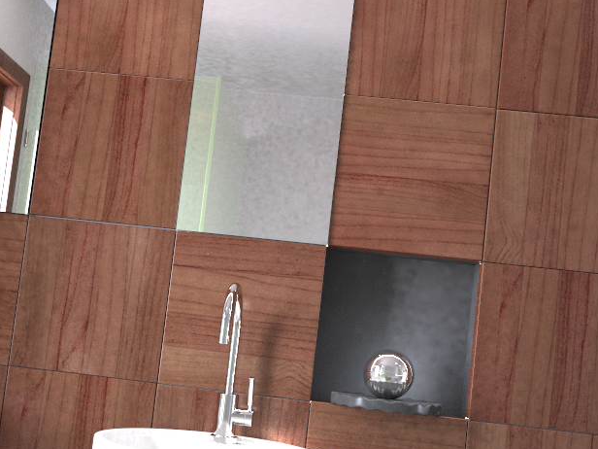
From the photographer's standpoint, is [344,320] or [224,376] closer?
[224,376]

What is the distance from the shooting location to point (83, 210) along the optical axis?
180 centimetres

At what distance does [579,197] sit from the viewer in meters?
1.76

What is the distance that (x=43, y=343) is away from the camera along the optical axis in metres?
1.76

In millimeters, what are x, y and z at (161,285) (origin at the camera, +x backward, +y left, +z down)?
(-1772, 285, 126)

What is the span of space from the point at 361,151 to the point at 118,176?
511 mm

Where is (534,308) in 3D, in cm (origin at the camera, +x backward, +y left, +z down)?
(-173, -47, 17)

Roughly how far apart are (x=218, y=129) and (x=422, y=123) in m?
0.42

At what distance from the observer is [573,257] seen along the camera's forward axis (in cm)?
174

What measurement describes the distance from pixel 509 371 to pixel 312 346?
1.30ft

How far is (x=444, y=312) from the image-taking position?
1854 millimetres

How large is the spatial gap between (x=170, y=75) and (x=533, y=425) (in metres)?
1.03

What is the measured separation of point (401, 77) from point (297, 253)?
43cm

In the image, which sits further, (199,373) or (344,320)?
(344,320)

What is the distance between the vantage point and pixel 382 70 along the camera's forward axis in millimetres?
1822

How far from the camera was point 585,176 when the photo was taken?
1.77 m

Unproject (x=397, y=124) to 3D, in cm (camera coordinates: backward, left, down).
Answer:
(-180, -20, -20)

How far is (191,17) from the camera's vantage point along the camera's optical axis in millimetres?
1854

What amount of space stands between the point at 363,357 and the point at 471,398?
25 cm

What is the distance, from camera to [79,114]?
1.83 metres
